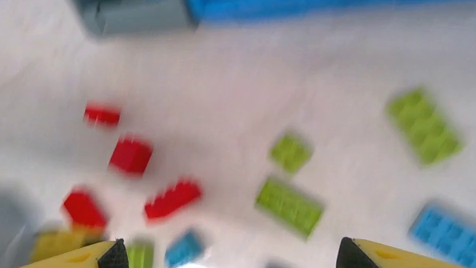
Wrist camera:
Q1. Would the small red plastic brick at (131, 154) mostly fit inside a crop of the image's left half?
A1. yes

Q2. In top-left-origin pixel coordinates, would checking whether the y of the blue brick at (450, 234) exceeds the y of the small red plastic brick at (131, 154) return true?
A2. yes

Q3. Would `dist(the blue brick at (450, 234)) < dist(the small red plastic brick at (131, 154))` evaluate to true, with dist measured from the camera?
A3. yes

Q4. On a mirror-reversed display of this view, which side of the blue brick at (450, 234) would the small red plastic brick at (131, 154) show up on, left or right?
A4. right

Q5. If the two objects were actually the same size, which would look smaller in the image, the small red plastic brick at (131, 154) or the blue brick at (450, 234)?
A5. the small red plastic brick

